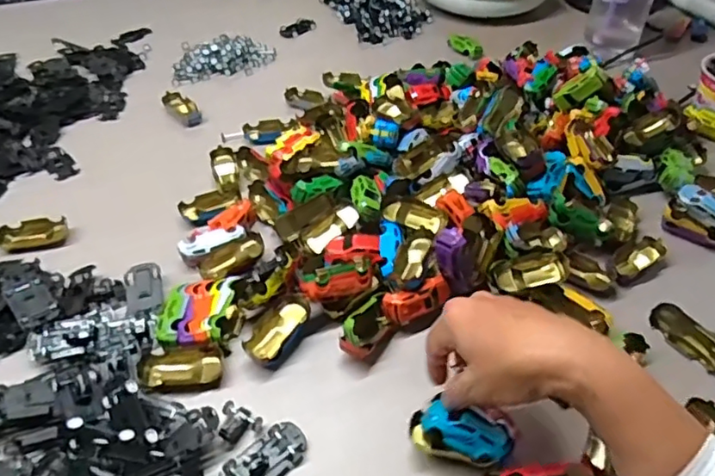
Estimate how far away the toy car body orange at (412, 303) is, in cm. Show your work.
Endpoints: (384, 312), (449, 288)
Physical size ≈ 6.1 cm
Size in pixels = √((449 - 384)² + (312 - 288)²) = 69 px
Focal length ≈ 570 px
Depth = focal length · physical size / size in pixels = 570 · 6.1 / 69 = 50.4 cm
